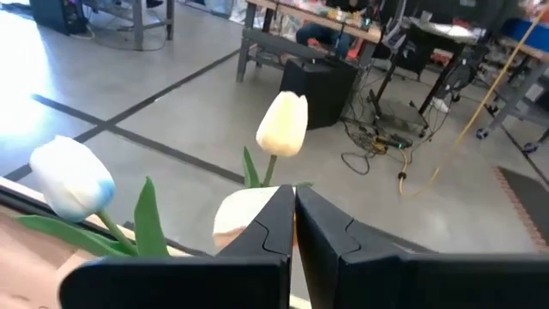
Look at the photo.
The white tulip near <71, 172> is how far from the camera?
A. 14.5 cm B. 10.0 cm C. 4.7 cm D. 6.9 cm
A. 14.5 cm
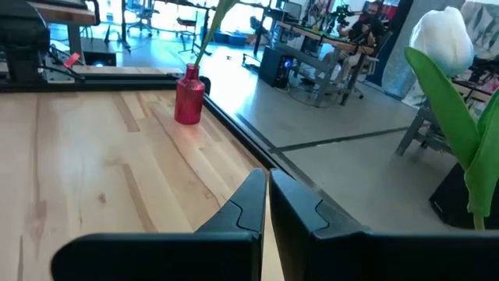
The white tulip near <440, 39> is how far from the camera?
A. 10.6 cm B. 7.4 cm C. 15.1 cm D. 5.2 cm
C. 15.1 cm
